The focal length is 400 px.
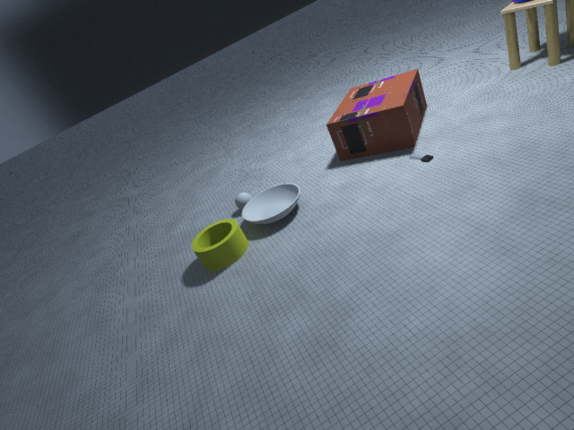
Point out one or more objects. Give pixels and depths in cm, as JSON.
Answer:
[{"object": "box", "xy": [378, 116], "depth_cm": 81.3}, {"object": "bowl", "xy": [272, 203], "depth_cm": 86.8}]

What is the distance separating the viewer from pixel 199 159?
1399mm

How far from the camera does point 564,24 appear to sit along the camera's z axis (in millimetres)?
1035

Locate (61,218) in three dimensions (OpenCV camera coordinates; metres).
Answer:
(-0.859, 0.012, 1.509)

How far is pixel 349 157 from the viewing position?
2.950 feet

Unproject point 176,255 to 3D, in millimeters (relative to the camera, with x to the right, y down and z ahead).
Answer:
(-242, 89, 865)

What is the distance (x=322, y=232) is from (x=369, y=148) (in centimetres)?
26.5

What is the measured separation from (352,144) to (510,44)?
1.428 ft

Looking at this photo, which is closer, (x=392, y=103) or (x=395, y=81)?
(x=392, y=103)

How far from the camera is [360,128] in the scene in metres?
0.845

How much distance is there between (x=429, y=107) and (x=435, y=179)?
0.340 metres

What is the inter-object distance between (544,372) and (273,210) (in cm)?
57.0

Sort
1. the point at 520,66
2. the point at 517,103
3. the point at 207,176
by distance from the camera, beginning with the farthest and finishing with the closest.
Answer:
the point at 207,176
the point at 520,66
the point at 517,103

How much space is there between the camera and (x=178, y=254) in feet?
2.832

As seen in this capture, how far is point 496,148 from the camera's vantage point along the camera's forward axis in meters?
0.699

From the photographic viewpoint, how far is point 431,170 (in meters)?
0.725

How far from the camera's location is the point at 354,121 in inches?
33.07

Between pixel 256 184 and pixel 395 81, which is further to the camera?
pixel 256 184
